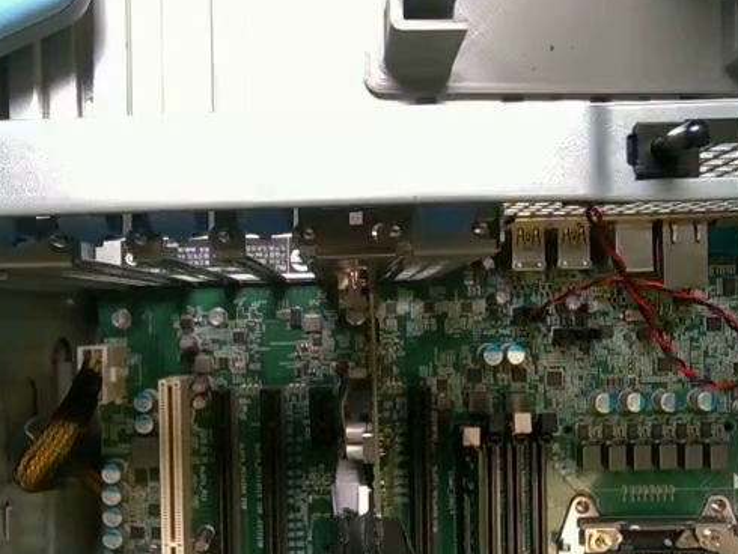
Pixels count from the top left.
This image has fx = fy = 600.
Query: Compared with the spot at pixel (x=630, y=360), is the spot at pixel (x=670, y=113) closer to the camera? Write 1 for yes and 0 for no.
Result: 1
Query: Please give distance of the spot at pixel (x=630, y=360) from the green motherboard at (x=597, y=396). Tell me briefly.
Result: About 2.3 cm apart.
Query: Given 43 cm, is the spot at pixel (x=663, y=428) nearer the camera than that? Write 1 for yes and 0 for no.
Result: 1
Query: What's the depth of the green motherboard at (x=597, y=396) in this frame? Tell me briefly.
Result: 24.6 cm from the camera.
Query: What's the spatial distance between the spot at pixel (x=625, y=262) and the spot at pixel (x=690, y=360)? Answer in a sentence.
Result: I'd say 6.2 cm.
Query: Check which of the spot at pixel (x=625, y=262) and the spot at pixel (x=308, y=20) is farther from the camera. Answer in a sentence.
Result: The spot at pixel (x=308, y=20) lies farther out.
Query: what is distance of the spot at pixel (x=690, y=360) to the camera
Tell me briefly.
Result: Maybe 25.6 cm.
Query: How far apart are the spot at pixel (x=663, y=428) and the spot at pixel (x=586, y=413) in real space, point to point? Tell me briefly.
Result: 3.3 cm or so.
